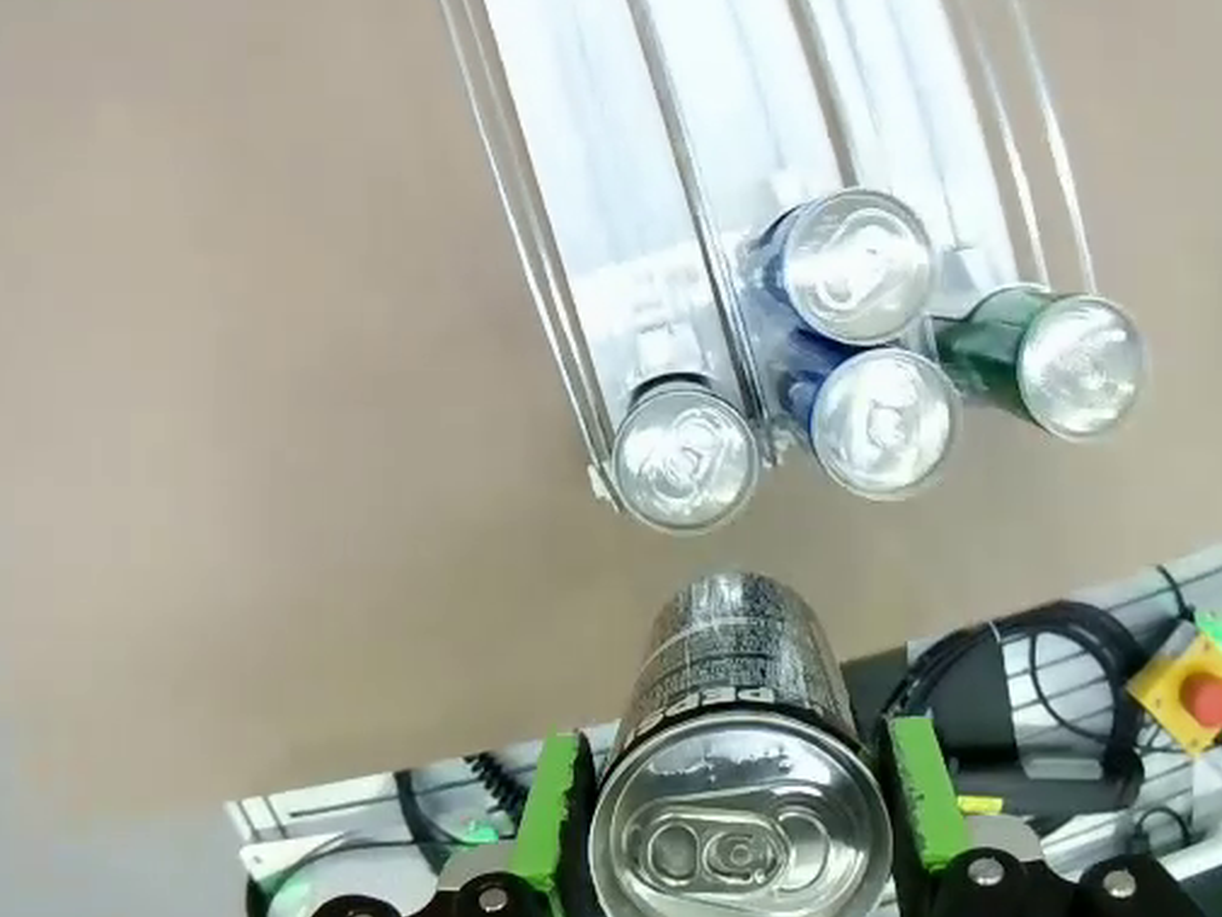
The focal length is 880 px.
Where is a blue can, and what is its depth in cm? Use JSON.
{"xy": [848, 260], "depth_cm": 27.3}
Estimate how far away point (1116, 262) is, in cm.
40.6
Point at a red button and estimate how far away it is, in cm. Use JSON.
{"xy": [1208, 695], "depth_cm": 53.0}
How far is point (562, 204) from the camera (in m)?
0.392
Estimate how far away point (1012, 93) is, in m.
0.380
